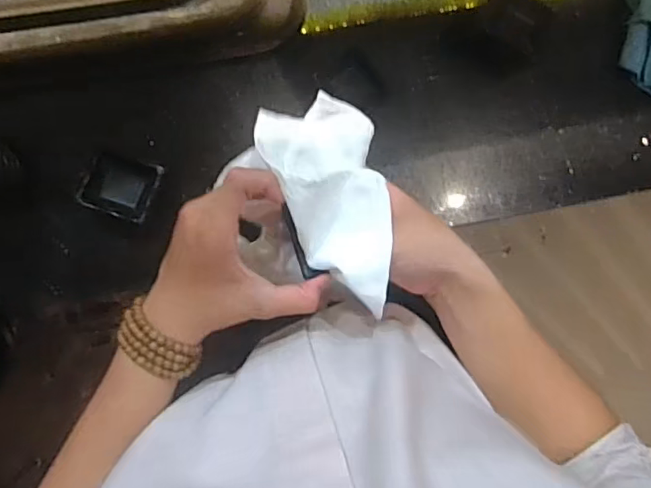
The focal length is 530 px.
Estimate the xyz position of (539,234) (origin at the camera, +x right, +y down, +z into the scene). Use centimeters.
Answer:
(60.7, -3.2, 149.9)

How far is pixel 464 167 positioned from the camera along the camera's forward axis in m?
0.63

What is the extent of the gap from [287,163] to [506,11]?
338 mm

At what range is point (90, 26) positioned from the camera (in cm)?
55.5

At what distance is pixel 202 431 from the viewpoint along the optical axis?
0.37m

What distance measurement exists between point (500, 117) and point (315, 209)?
34.5 cm

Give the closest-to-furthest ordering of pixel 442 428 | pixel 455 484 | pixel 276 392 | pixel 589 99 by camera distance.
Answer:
pixel 455 484, pixel 442 428, pixel 276 392, pixel 589 99

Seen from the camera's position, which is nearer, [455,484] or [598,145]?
[455,484]

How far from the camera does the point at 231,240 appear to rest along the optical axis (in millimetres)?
362

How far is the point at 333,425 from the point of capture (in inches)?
13.91

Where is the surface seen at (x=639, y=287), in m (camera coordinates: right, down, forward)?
(0.929, 0.123, 1.575)

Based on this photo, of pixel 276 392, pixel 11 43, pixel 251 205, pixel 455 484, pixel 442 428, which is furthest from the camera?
pixel 11 43

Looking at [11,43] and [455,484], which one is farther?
[11,43]

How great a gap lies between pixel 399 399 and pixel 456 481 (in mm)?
68

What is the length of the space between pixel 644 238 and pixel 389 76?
4.290ft

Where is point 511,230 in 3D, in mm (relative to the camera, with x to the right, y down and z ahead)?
(528, -43, 1503)

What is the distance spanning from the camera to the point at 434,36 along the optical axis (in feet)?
1.90

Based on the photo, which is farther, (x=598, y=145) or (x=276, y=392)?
(x=598, y=145)

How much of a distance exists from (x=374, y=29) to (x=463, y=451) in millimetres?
429

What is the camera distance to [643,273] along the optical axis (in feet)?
5.14

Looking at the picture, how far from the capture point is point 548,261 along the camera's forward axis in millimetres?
1525

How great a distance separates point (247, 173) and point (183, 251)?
0.243ft

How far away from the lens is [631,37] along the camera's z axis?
621 mm
